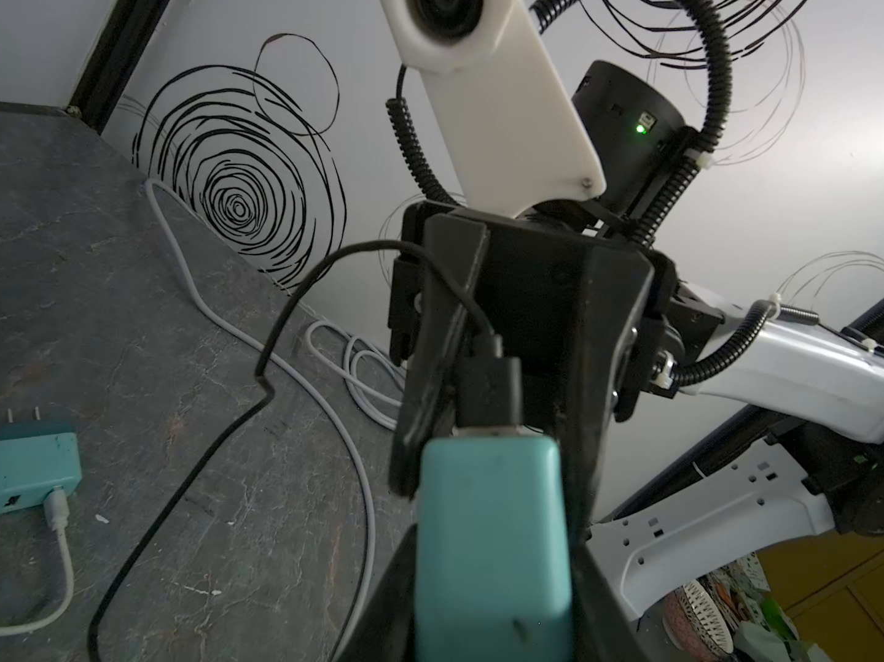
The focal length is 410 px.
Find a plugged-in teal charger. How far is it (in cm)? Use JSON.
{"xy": [24, 453], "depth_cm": 25.5}
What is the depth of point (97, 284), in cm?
39.3
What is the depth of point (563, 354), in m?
0.139
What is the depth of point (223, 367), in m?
0.432
